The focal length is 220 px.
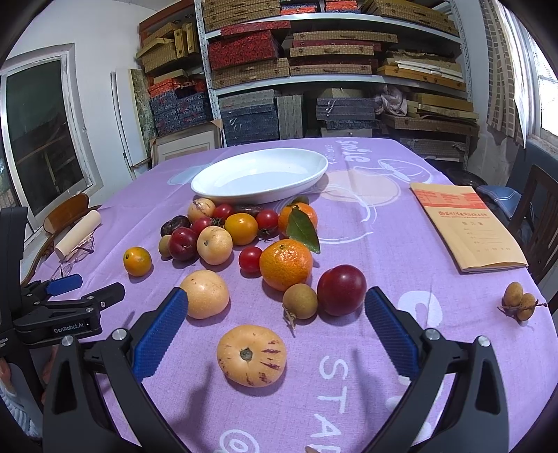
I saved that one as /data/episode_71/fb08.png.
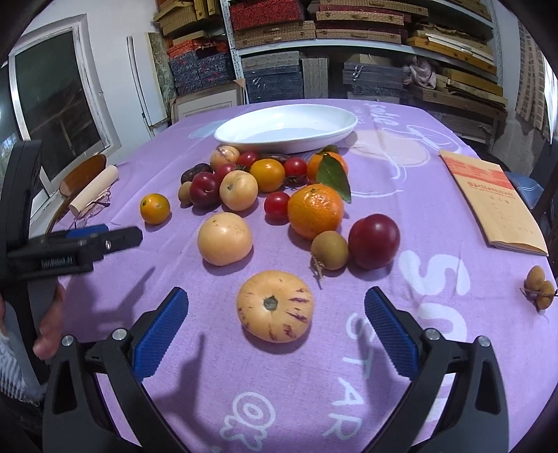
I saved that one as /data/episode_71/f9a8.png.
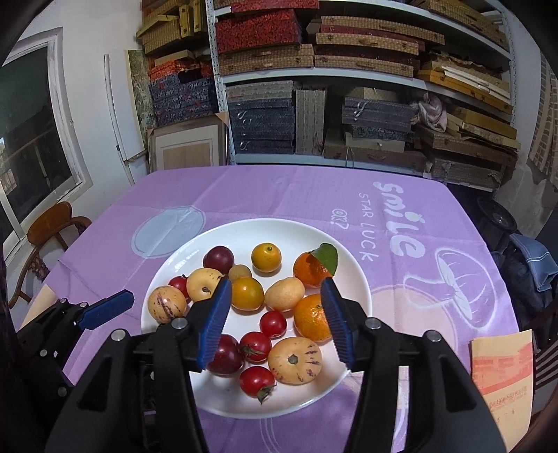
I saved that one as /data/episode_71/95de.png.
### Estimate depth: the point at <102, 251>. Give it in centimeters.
In this image, the depth of the point at <102, 251> is roughly 34.5cm.

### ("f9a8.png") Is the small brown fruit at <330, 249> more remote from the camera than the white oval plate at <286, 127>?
no

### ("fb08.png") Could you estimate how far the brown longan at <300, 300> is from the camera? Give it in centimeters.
The brown longan at <300, 300> sits 15.8cm from the camera.

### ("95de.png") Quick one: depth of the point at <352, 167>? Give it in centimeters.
Judging by eye, the point at <352, 167> is 113.6cm from the camera.

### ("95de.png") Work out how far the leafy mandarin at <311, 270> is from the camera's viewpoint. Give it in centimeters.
The distance between the lens and the leafy mandarin at <311, 270> is 21.8cm.

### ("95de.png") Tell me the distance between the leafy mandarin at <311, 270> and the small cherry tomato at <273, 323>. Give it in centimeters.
The small cherry tomato at <273, 323> lies at a distance from the leafy mandarin at <311, 270> of about 6.7cm.

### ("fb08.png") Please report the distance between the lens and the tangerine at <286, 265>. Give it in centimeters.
The depth of the tangerine at <286, 265> is 17.5cm.

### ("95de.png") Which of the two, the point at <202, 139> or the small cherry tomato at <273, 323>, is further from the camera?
Given the point at <202, 139> and the small cherry tomato at <273, 323>, the farther one from the lens is the point at <202, 139>.

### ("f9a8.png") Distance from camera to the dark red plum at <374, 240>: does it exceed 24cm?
no

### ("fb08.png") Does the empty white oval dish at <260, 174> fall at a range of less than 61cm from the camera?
yes

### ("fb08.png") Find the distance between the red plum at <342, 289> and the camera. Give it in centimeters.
The red plum at <342, 289> lies at roughly 14.8cm from the camera.

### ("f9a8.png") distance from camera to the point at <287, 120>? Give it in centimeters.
The distance between the lens and the point at <287, 120> is 42.5cm.

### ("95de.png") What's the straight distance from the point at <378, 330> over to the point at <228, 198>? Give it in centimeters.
A straight line from the point at <378, 330> to the point at <228, 198> would be 41.9cm long.

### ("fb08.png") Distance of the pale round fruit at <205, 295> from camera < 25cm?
yes

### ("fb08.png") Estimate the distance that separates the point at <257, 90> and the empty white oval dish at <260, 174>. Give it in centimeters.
The vector from the point at <257, 90> to the empty white oval dish at <260, 174> has a length of 117.8cm.

